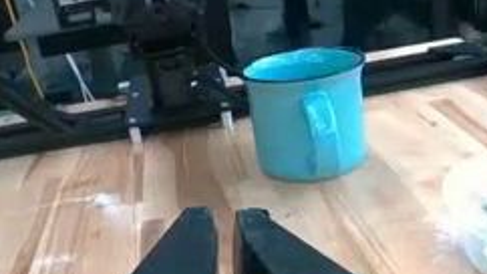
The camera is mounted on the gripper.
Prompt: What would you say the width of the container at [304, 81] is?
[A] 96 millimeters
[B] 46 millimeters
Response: [A] 96 millimeters

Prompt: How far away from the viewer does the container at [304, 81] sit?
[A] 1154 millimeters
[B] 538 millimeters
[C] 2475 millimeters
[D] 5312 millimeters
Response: [B] 538 millimeters

